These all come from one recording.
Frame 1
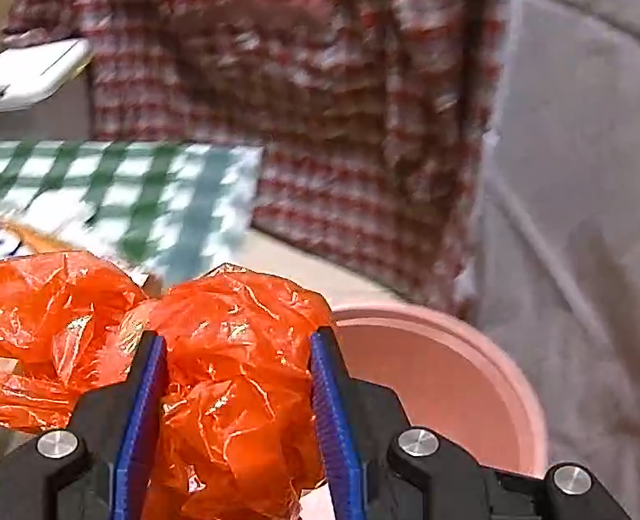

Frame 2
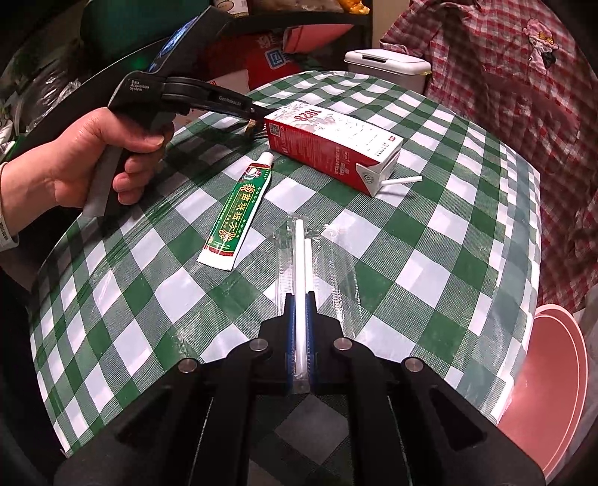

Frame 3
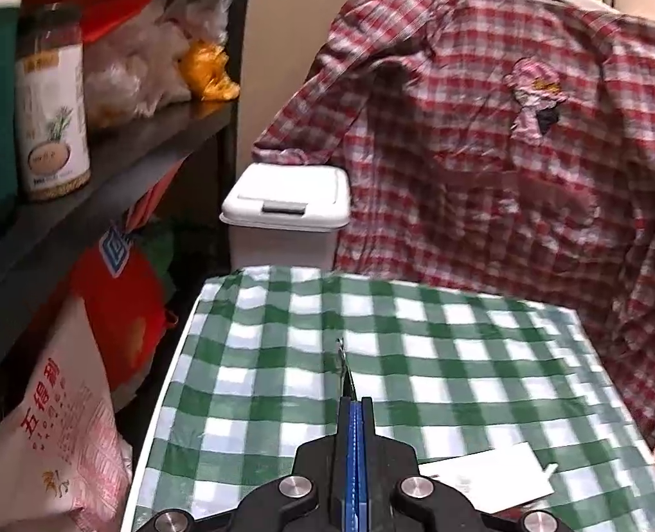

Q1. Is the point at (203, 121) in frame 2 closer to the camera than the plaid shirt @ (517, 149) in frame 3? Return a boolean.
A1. True

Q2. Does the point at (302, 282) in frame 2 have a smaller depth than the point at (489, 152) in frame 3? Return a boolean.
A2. True

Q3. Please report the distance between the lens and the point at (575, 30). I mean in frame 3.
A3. About 48.7 centimeters.

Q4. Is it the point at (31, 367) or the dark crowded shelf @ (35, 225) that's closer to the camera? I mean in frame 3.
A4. The dark crowded shelf @ (35, 225).

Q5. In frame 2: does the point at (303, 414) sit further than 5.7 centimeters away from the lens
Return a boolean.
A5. True

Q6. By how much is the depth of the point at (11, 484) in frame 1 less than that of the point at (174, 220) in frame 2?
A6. 11.8 centimeters.

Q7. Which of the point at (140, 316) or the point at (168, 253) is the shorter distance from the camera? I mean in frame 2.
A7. The point at (140, 316).

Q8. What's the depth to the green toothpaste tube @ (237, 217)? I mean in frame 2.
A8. About 17.2 centimeters.

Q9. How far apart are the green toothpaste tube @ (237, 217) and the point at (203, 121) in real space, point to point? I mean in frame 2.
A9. About 21.8 centimeters.

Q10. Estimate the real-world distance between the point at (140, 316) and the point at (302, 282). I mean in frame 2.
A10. About 12.2 centimeters.

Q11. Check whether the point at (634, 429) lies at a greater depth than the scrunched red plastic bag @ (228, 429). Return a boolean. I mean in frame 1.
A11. True

